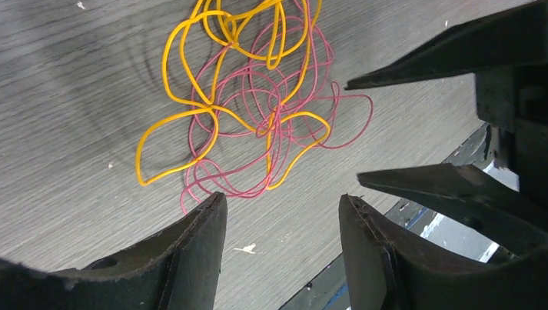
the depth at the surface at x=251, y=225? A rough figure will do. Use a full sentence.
From the look of it, the surface at x=251, y=225 is 25 centimetres from the camera.
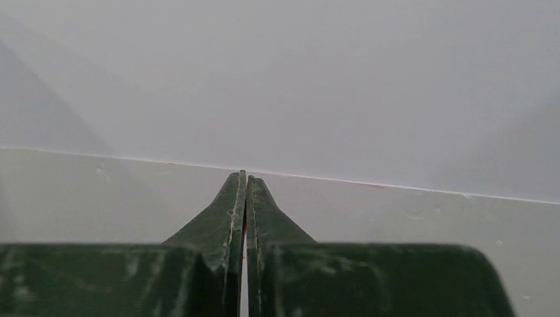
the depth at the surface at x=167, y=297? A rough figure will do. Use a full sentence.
From the look of it, the surface at x=167, y=297 is 3 centimetres from the camera.
